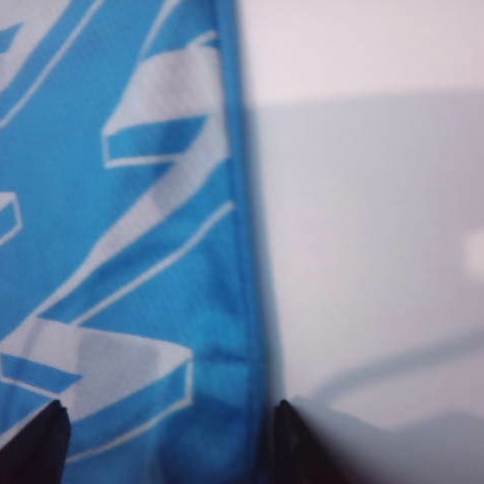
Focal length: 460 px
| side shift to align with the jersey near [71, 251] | 1.6 inches to the left. |
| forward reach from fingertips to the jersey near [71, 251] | 2.4 inches. |
